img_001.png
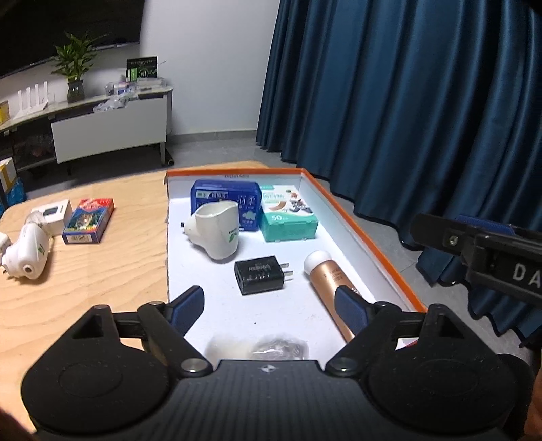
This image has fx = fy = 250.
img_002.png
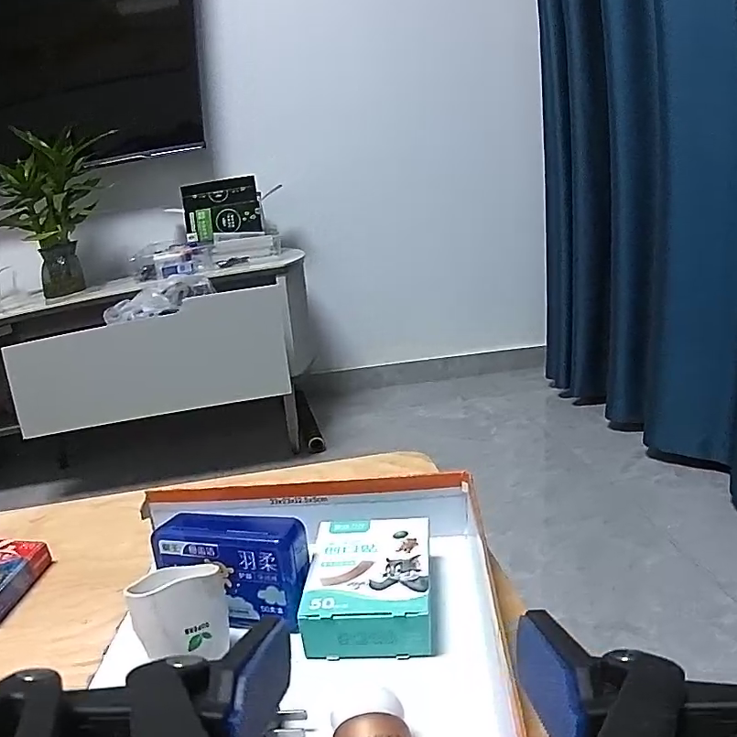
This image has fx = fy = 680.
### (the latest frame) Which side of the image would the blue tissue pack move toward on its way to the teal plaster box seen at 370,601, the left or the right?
right

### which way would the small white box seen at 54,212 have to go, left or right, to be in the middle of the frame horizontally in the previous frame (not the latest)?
right

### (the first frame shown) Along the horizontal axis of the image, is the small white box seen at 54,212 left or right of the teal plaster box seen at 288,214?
left

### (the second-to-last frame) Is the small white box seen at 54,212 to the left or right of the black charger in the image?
left

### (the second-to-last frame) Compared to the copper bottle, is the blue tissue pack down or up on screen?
up

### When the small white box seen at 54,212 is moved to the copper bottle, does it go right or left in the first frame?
right

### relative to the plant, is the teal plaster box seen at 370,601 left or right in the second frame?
right

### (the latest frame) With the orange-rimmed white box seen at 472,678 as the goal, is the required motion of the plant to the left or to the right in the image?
right

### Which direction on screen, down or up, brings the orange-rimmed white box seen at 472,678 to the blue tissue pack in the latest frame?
up

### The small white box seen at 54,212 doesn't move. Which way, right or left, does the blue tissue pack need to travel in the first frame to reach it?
left

